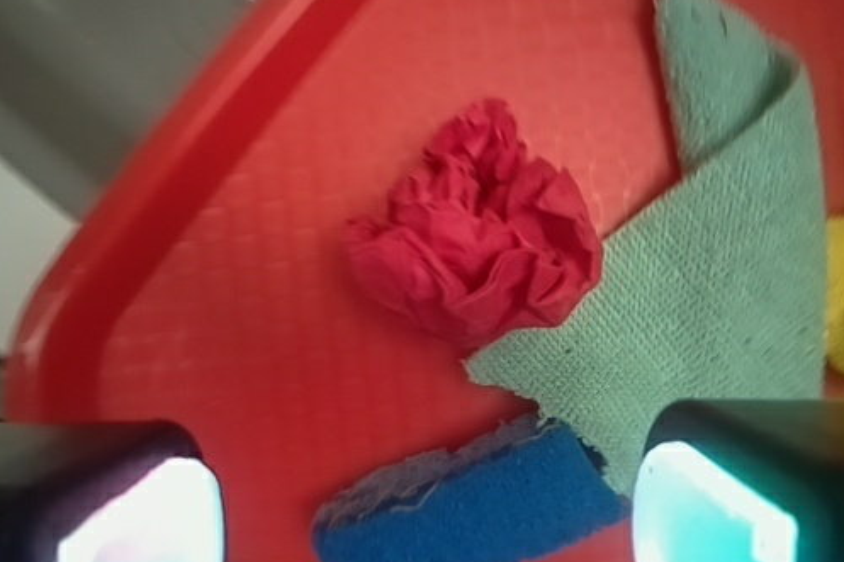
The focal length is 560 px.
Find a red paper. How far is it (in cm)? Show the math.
Pixel: (479, 243)
Endpoints: (408, 170), (560, 323)
Size in pixels = sqrt((560 - 408)**2 + (323 - 170)**2) = 216 px
Physical size ~ 5.0 cm
Distance from the camera = focal length * physical size / size in pixels = 560 * 5.0 / 216 = 13.0 cm
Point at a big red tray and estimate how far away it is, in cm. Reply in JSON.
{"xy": [296, 61], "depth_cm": 15.2}
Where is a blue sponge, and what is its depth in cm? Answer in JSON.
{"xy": [469, 513], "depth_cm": 13.9}
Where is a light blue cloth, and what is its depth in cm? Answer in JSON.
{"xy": [724, 297], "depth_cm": 15.0}
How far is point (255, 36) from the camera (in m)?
0.14
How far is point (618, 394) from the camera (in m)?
0.15
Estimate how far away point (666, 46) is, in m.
0.16
